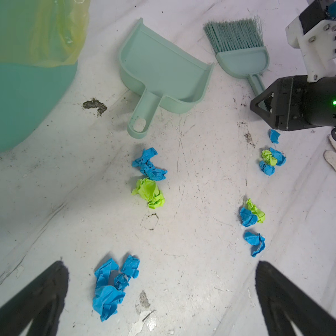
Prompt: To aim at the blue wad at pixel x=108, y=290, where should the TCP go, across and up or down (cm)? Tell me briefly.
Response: 5.7 centimetres left and 11.7 centimetres down should do it.

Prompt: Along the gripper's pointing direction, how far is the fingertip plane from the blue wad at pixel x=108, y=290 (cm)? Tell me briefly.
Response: Roughly 6.5 centimetres ahead of the tips.

